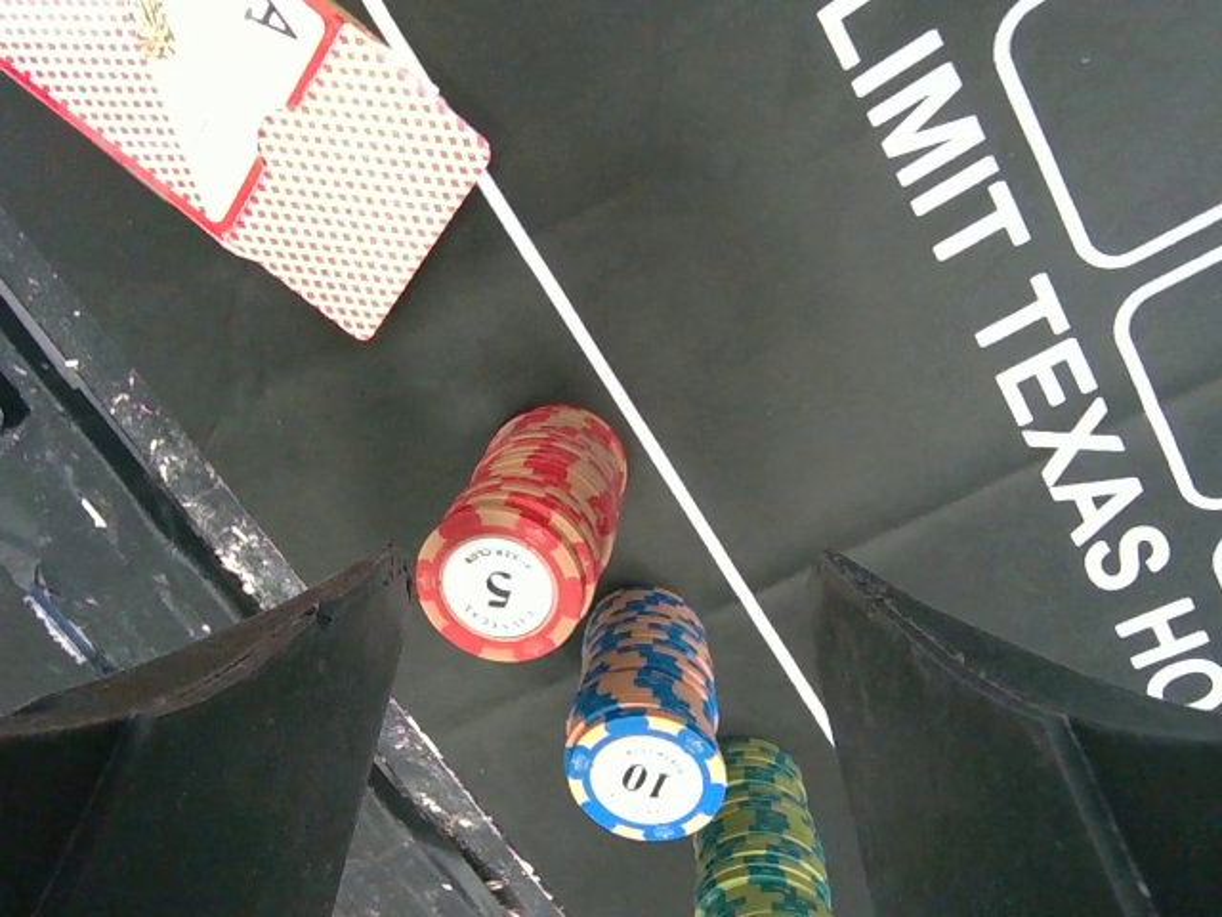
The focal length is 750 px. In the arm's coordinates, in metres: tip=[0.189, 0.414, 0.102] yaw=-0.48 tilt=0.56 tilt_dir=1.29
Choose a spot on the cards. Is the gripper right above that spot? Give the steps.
Cards: at (363, 191)
Where the gripper would land: (641, 446)
Gap right in the picture ≈ -0.071 m
Gap up in the picture ≈ 0.073 m
Picture right, in the arm's axes = (cos(yaw), sin(yaw)) = (cos(-0.48), sin(-0.48)) = (0.887, -0.462)
Picture up, in the arm's axes = (-sin(yaw), cos(yaw)) = (0.462, 0.887)
Move = gap right × picture right + gap up × picture up = -0.071 × (0.887, -0.462) + 0.073 × (0.462, 0.887) = (-0.029, 0.098) m
New position = tip + move = (0.189, 0.414) + (-0.029, 0.098) = (0.160, 0.512) m
Distance to move = √((-0.029)² + 0.098²) = 0.102 m
Lined up (within 0.02 m)? 0.102 ≥ 0.02, so no
